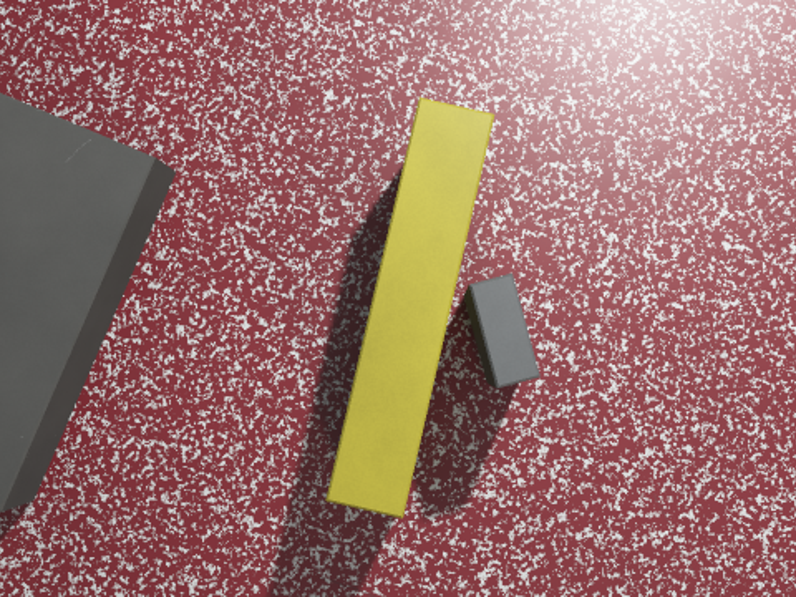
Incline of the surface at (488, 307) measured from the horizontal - 1 degree
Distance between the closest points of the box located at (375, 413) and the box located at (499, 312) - 4 mm
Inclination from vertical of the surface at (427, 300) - 90 degrees
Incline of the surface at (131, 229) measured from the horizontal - 89 degrees
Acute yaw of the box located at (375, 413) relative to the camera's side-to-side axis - 77 degrees
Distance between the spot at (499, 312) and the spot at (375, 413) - 52 mm
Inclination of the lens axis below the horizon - 86 degrees
